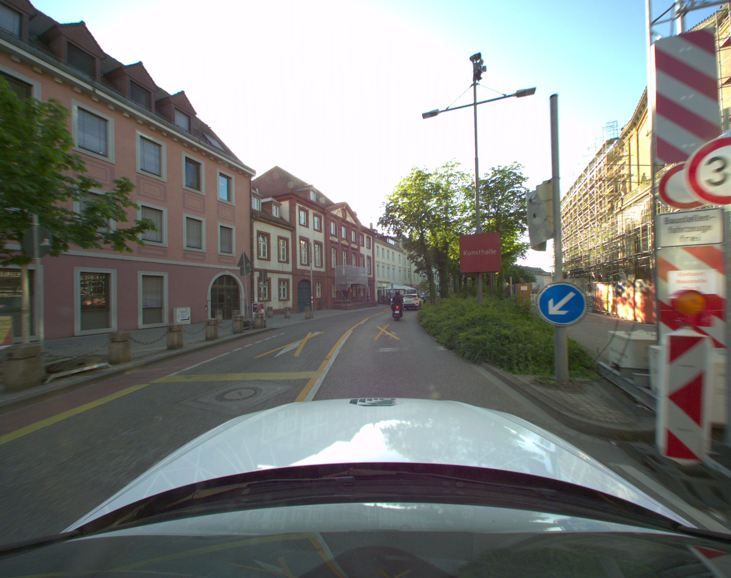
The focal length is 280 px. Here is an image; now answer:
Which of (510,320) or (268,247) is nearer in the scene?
(510,320)

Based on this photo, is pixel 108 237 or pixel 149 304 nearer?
pixel 108 237

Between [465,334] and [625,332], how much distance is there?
2.82 m

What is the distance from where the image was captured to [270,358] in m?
6.96

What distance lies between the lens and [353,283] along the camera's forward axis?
33261 mm

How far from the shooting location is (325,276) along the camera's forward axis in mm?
31342

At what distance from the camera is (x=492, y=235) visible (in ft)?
33.9

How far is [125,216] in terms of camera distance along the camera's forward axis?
26.1 ft

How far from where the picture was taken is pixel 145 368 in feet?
21.5

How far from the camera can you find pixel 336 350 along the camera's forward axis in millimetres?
7652

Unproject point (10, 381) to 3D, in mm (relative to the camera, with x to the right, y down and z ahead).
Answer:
(-5957, 1531, 4815)

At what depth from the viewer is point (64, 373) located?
5.44m

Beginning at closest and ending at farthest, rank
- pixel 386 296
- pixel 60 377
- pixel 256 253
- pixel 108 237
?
pixel 60 377
pixel 108 237
pixel 256 253
pixel 386 296

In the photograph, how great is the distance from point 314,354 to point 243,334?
5.42 metres

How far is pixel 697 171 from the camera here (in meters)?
2.45

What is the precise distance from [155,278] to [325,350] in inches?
517

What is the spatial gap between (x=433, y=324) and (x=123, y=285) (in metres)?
14.9

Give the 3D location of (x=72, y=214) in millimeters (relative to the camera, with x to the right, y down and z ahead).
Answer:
(-7186, -1809, 7046)

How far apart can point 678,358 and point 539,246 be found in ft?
8.79

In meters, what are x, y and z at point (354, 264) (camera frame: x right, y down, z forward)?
(-1.46, -3.27, 38.15)

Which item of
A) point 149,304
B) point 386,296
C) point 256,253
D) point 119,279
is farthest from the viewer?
point 386,296

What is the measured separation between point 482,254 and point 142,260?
1650 cm

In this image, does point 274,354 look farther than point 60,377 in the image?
Yes
